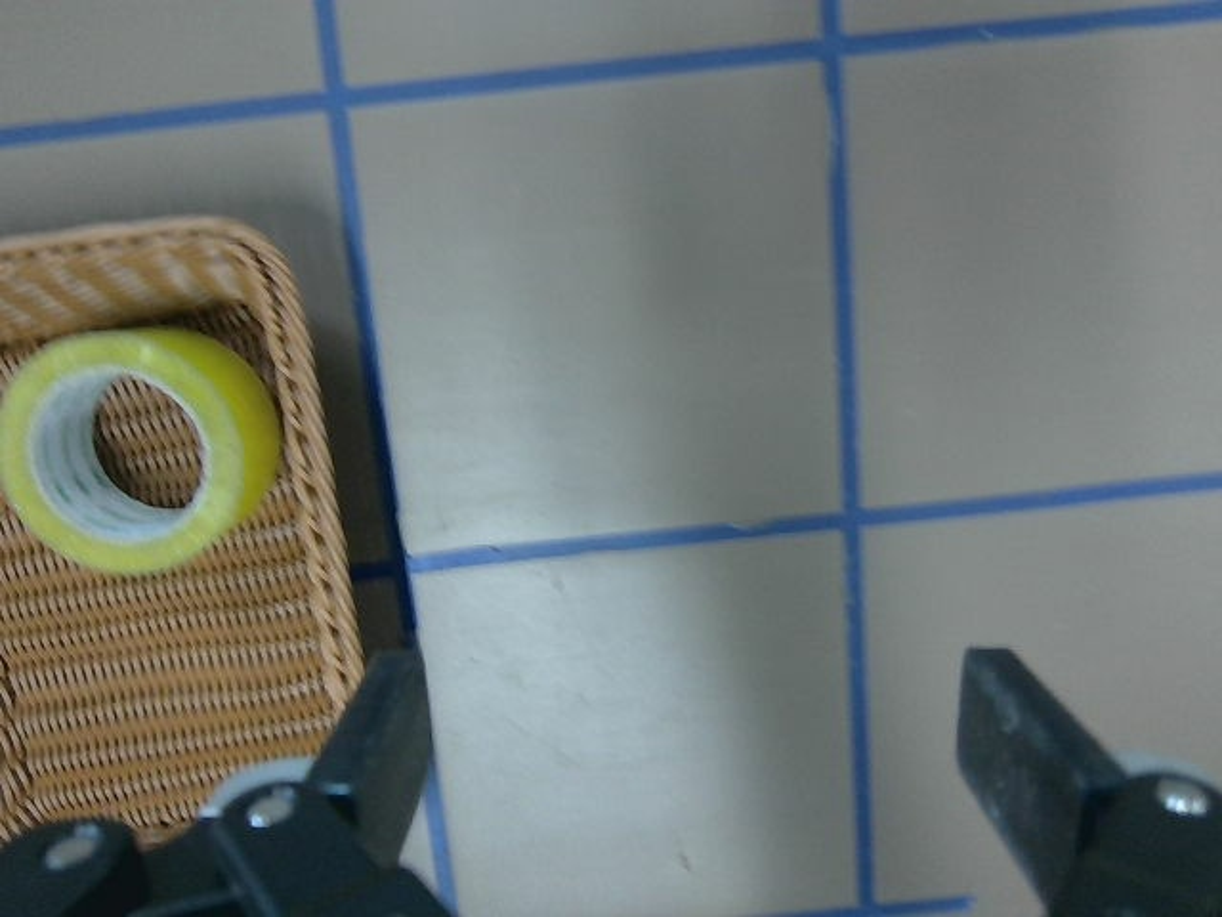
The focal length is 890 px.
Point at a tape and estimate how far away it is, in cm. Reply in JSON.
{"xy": [58, 486], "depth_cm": 40.6}
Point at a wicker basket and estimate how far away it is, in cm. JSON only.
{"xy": [146, 686], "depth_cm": 47.0}
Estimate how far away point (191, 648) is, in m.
0.468
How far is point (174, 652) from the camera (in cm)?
46.8
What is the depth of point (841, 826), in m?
0.506
